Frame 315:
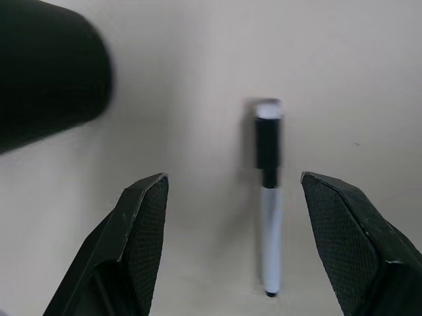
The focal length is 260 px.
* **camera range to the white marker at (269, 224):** 13.0 centimeters.
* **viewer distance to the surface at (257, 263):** 14.0 centimeters.
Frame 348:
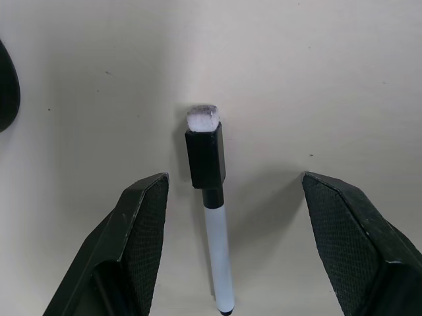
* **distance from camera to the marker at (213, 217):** 10.2 centimeters.
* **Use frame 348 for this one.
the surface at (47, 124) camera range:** 10.8 centimeters.
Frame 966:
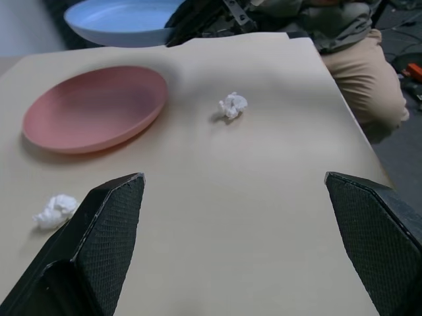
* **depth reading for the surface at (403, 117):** 81.9 centimeters.
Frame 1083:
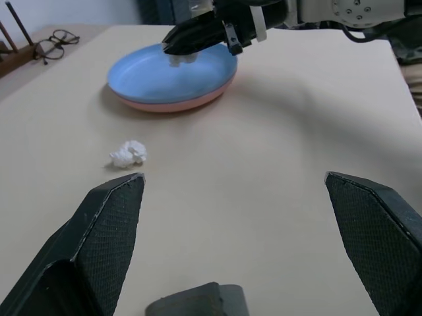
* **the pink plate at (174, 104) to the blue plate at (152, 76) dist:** 12.4 centimeters.
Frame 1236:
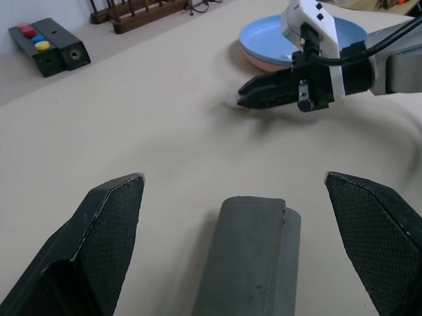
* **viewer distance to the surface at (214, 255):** 17.3 centimeters.
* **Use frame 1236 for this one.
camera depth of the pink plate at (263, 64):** 37.0 centimeters.
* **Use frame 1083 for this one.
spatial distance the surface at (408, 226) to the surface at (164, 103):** 29.2 centimeters.
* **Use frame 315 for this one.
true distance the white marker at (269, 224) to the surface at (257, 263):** 2.6 centimeters.
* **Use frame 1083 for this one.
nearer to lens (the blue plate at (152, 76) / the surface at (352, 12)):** The surface at (352, 12).
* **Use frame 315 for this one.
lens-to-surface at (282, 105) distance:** 11.1 centimeters.
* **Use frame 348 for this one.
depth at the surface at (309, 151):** 9.2 centimeters.
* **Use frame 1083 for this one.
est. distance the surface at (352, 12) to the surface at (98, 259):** 31.4 centimeters.
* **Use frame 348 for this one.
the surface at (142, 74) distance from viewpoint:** 9.3 centimeters.
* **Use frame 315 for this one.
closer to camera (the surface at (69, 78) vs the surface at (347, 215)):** The surface at (347, 215).
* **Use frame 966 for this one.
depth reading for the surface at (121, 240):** 7.7 centimeters.
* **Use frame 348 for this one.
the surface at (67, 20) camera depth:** 8.9 centimeters.
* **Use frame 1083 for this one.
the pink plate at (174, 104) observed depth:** 32.3 centimeters.
